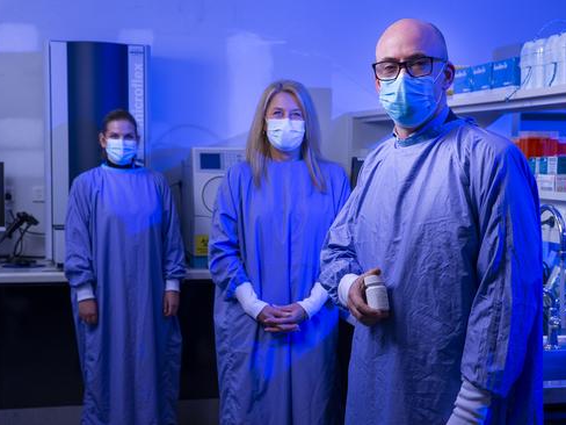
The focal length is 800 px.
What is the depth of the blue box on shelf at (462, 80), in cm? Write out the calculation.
Edge pixels: (462, 67), (462, 93)
Physical size ≈ 9.8 cm
Size in the image = 93 − 67 = 26 px
Distance from the camera = focal length × physical size ÷ size in the image = 800 × 9.8 ÷ 26 = 301.5 cm
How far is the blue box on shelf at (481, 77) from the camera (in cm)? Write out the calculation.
Edge pixels: (481, 64), (481, 90)
Physical size ≈ 9.2 cm
Size in the image = 90 − 64 = 26 px
Distance from the camera = focal length × physical size ÷ size in the image = 800 × 9.2 ÷ 26 = 283.1 cm
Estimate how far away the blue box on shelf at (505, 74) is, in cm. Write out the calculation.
Edge pixels: (506, 58), (505, 86)
Physical size ≈ 9.0 cm
Size in the image = √((506 − 505)² + (86 − 58)²) = 28 px
Distance from the camera = focal length × physical size ÷ size in the image = 800 × 9.0 ÷ 28 = 257.1 cm
